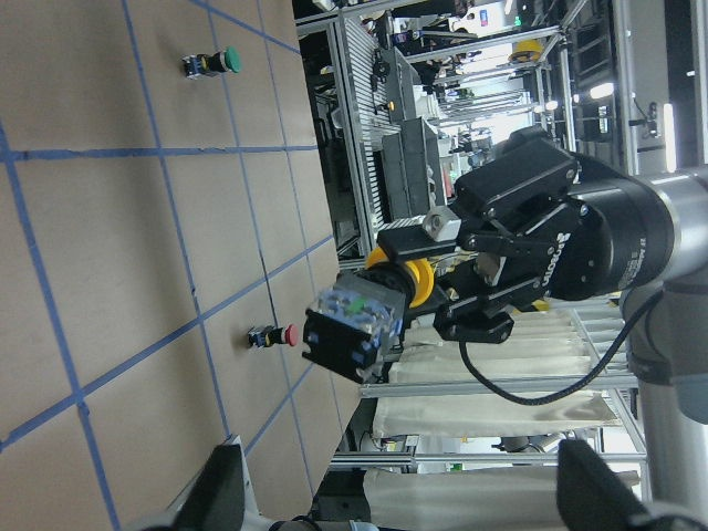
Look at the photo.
### Estimate depth: the spot at <222, 27>. Answer in centimeters. Just the number.
90.6

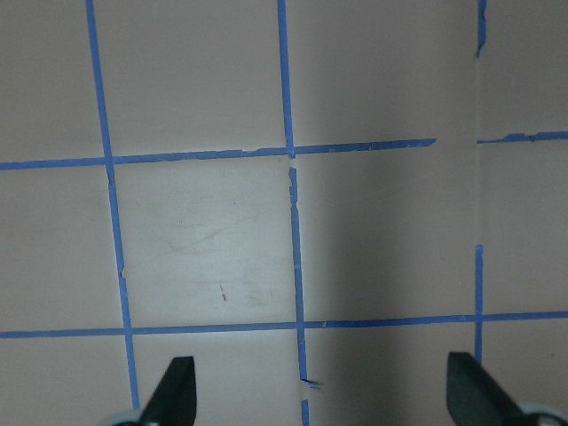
### Estimate depth: the spot at <125, 98>. Answer in centimeters. Just the number.
52.9

